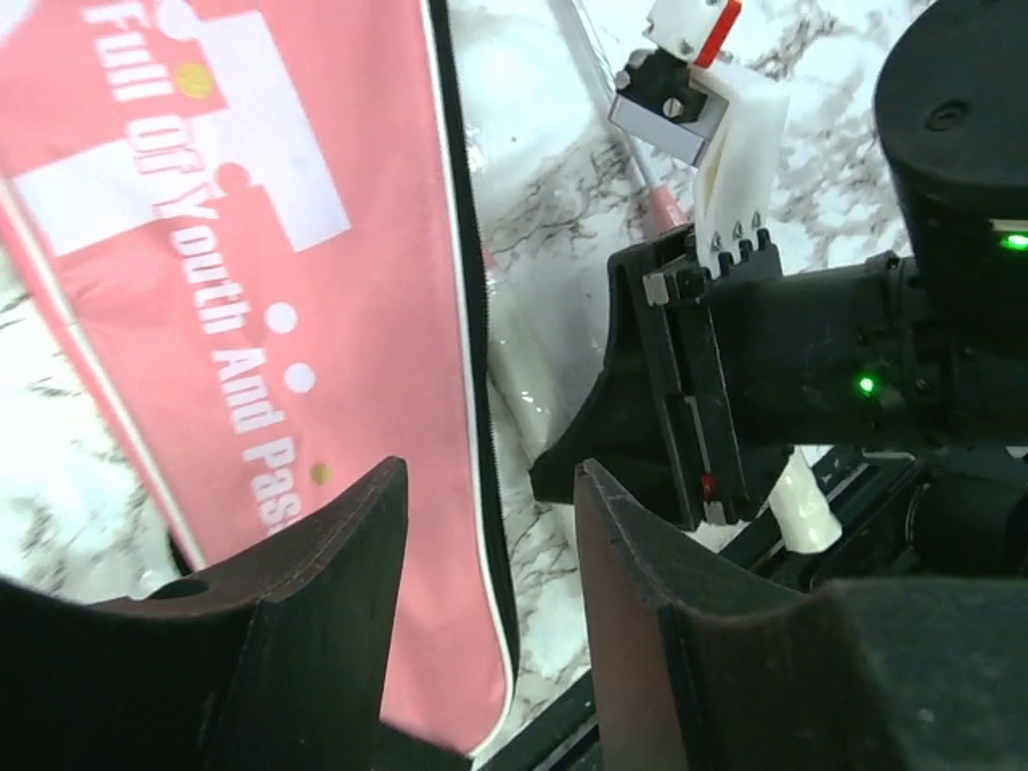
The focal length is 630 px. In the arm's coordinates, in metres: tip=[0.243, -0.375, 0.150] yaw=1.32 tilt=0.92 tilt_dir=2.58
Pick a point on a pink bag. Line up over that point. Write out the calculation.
Pink bag: pixel (241, 233)
Going straight down, the gripper lands at: (407, 439)
Gap right in the picture ~ -0.057 m
Gap up in the picture ~ 0.075 m
Picture right, in the arm's axes = (cos(yaw), sin(yaw)) = (cos(1.32), sin(1.32)) = (0.248, 0.969)
Picture up, in the arm's axes = (-sin(yaw), cos(yaw)) = (-0.969, 0.248)
Move = gap right * picture right + gap up * picture up = -0.057 * (0.248, 0.969) + 0.075 * (-0.969, 0.248) = (-0.087, -0.037) m
New position = tip + move = (0.243, -0.375) + (-0.087, -0.037) = (0.156, -0.412) m
Distance to move = sqrt((-0.087)**2 + (-0.037)**2) = 0.095 m
Lined up before moving (within 0.02 m)? 0.095 >= 0.02, so no
